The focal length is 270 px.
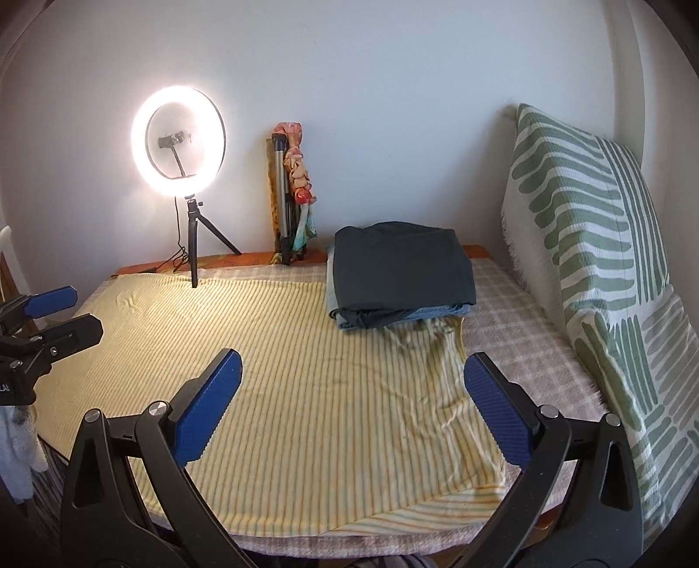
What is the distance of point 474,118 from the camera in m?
0.53

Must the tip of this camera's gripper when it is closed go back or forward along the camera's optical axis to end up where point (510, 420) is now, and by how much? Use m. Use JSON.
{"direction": "back", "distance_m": 0.064}

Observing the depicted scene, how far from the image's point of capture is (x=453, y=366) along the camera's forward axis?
352 millimetres

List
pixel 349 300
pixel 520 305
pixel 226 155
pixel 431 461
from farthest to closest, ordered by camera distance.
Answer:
pixel 226 155, pixel 520 305, pixel 349 300, pixel 431 461

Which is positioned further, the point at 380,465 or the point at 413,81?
the point at 413,81

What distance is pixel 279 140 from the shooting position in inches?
19.73

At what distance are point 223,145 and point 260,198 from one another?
0.19 m

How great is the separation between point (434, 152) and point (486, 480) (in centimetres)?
63.9

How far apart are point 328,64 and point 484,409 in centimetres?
63.6

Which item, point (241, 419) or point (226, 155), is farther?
point (226, 155)

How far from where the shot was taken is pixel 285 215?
22.62 inches

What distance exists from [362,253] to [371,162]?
9.12 inches

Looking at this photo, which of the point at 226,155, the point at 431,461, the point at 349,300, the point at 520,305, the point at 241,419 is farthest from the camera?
the point at 226,155

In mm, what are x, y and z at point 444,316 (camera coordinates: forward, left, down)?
(452, -164, 73)

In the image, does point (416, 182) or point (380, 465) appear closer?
point (380, 465)

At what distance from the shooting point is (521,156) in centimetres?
49.4

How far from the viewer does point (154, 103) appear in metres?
0.37

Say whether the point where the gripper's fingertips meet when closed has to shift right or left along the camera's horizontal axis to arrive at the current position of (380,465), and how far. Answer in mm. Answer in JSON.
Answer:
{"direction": "right", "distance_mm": 31}

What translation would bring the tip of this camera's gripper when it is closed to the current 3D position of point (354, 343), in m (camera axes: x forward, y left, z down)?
(0.277, -0.005, 0.068)

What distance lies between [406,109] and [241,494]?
2.401 ft

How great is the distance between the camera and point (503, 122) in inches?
20.64

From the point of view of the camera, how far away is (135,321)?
45.0 cm

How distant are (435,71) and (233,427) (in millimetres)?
762

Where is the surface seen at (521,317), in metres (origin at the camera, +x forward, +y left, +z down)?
(0.441, -0.327, 0.081)

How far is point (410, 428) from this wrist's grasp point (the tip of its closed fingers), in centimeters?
22.3

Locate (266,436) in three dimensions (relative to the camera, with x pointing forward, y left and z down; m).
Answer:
(0.275, 0.103, 0.195)

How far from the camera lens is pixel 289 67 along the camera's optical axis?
0.45 meters
